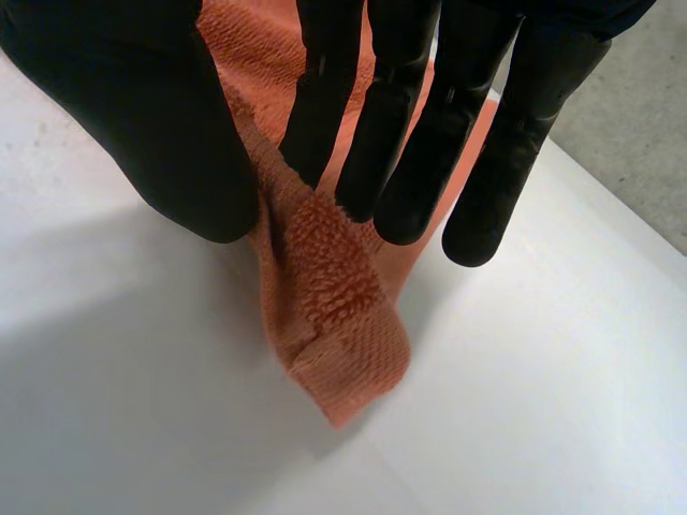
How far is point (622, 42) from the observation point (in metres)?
0.48

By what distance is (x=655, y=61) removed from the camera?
0.47 metres

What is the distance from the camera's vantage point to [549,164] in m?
0.48

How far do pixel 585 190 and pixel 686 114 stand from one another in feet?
0.43

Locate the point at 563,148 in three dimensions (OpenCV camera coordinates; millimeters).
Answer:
(290, -137, 547)

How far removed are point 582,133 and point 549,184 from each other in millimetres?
143

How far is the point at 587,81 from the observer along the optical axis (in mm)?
510

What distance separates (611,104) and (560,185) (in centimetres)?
14.2

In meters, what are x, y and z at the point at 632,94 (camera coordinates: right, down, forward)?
(0.343, -0.186, 0.489)

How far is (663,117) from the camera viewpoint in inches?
18.85

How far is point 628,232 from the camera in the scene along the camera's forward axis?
1.526ft

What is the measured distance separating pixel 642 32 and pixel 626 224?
8.47 inches

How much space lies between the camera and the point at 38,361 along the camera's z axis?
12.2cm

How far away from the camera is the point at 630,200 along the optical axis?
1.703 ft

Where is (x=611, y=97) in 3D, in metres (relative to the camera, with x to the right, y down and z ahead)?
(0.325, -0.188, 0.502)

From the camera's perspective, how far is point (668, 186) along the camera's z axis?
0.49 metres
